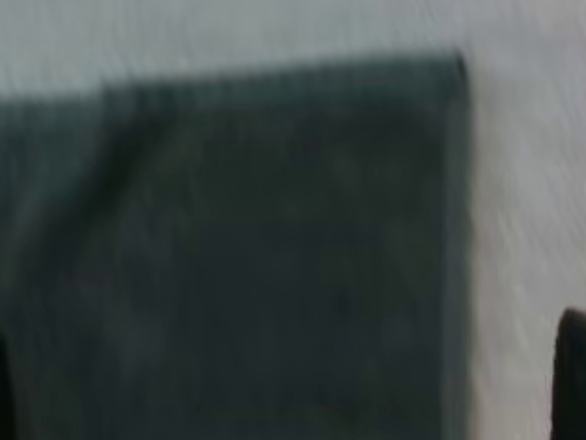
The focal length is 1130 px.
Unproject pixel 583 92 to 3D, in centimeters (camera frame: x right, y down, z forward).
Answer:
(9.9, -4.4, 39.8)

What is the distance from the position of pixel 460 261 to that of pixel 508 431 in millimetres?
59

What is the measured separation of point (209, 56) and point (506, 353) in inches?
6.70

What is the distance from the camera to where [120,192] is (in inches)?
18.12

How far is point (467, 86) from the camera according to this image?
41.5 centimetres

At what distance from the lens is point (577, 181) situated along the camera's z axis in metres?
0.390

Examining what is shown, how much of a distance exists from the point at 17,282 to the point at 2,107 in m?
0.083

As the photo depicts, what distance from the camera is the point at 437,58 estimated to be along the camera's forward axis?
0.423 m

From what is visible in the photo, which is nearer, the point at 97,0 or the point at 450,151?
the point at 450,151

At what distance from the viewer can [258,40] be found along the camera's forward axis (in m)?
0.455

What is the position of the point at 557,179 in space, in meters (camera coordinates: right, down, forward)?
(0.089, -0.014, 0.393)

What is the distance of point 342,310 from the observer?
411mm

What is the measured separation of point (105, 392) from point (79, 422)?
0.051 feet

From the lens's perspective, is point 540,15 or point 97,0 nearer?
point 540,15

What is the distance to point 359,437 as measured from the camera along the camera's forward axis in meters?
0.396

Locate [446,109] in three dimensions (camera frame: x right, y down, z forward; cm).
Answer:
(5.6, -4.0, 41.6)

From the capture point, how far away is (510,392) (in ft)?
1.251

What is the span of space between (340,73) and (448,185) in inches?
2.52

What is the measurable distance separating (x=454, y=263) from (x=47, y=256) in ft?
0.559

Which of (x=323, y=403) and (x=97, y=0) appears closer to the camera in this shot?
(x=323, y=403)

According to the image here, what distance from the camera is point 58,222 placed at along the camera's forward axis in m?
0.468
